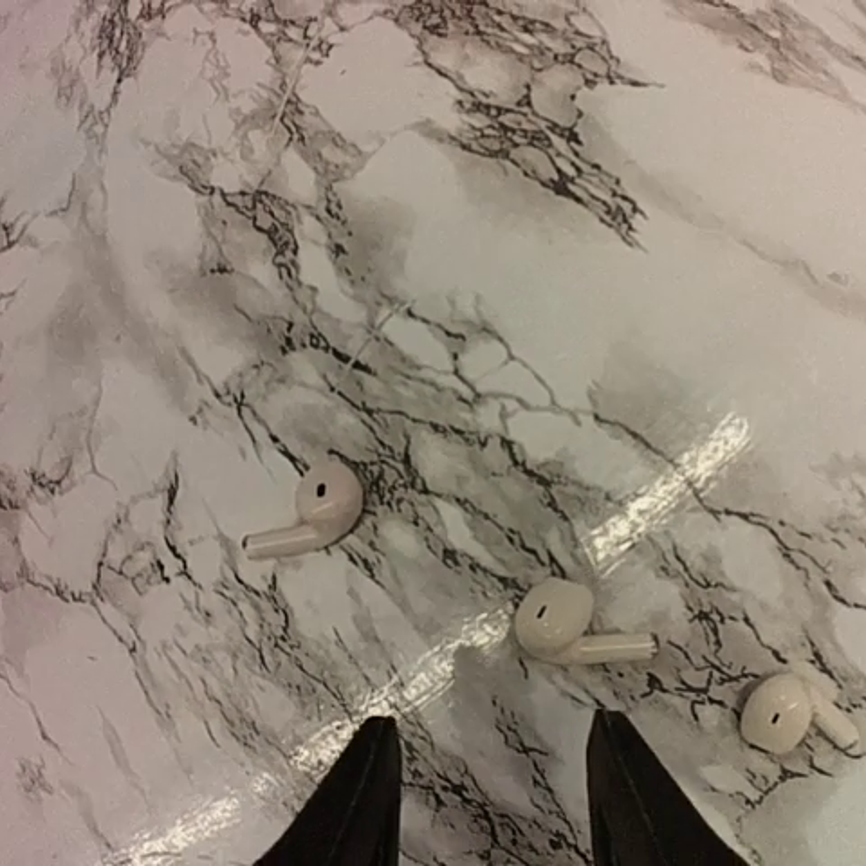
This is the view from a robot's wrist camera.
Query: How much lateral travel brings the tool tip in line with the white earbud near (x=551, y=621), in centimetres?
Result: Just about 1.2 centimetres to the right.
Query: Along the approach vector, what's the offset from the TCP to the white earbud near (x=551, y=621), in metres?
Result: Around 0.036 metres forward.
